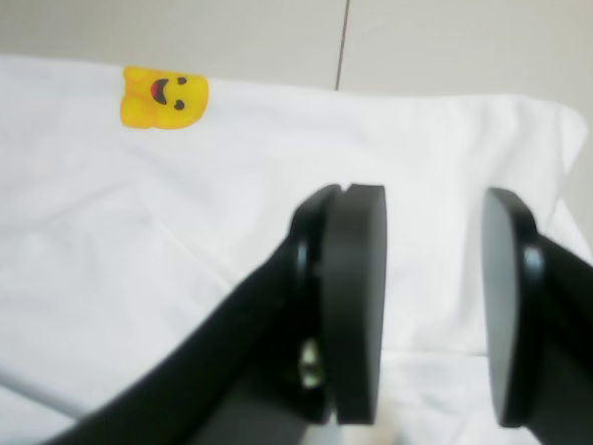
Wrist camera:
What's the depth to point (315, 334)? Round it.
Somewhere near 9 centimeters.
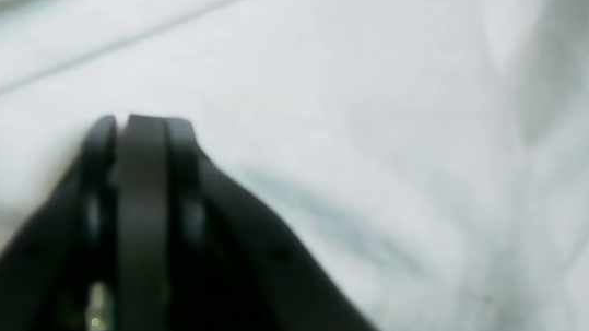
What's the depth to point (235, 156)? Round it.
Somewhere near 12 centimeters.
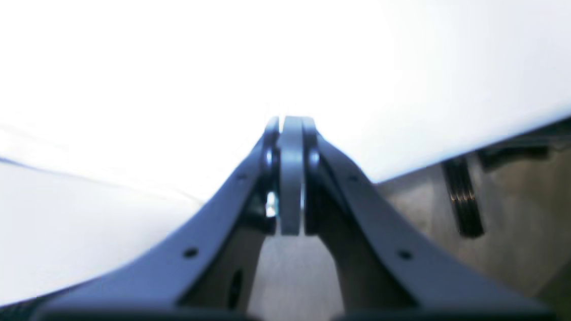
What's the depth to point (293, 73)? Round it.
Somewhere near 15 centimeters.
